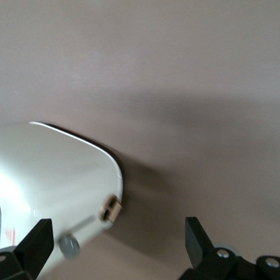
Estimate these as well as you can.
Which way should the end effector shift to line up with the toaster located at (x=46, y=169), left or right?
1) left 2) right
1) left
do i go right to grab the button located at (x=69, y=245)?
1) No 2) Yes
1) No
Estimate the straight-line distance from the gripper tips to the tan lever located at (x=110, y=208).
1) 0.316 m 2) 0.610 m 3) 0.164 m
3) 0.164 m
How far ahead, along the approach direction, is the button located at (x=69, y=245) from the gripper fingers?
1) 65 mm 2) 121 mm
1) 65 mm
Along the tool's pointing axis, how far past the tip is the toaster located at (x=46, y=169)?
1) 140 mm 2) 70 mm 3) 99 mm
3) 99 mm
